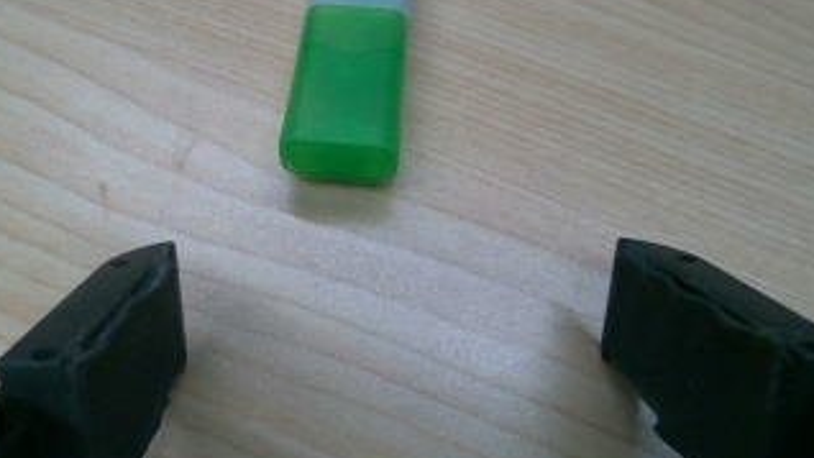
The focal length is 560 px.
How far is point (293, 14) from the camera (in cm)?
14.9
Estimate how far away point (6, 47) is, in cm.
14.3
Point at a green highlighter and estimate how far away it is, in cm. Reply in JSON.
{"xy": [339, 147], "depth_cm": 10.9}
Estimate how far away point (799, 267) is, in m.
0.113
